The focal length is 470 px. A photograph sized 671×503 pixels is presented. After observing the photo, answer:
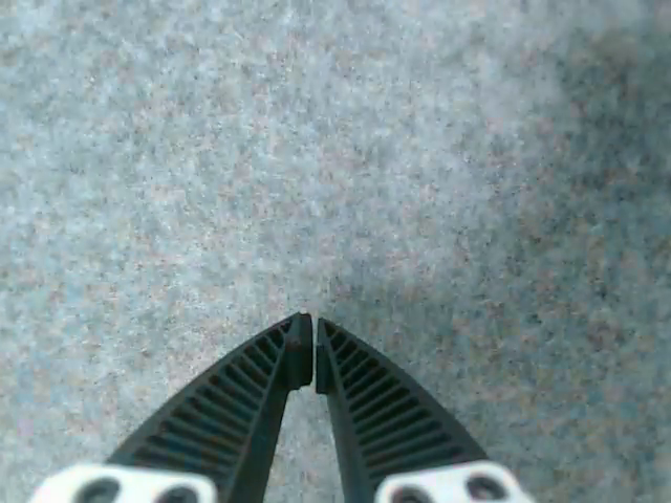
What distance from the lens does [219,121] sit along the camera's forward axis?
0.14 metres

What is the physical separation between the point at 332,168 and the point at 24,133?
9.8 centimetres

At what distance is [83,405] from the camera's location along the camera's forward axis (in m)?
0.14

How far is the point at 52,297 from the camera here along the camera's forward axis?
0.470 feet

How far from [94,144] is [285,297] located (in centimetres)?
7.6

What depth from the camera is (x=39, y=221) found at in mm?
146

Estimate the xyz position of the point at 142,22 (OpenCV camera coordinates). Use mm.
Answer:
(-64, -72, 149)

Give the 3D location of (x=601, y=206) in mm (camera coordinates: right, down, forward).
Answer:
(73, -13, 135)

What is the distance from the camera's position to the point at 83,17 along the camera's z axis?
0.495ft

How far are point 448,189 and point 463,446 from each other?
0.250ft

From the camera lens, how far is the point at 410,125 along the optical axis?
0.14m

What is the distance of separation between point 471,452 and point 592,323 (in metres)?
0.07

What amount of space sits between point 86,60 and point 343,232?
9.8 cm

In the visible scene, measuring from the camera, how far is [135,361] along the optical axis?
0.14 metres

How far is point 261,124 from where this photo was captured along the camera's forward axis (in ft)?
0.47

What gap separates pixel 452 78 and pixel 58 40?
125 mm

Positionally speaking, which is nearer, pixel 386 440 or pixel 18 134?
pixel 386 440

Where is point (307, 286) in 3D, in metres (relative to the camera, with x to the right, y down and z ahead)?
(-0.011, 0.010, 0.139)

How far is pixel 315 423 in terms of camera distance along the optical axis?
0.443 feet

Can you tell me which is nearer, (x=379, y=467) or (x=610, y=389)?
(x=379, y=467)
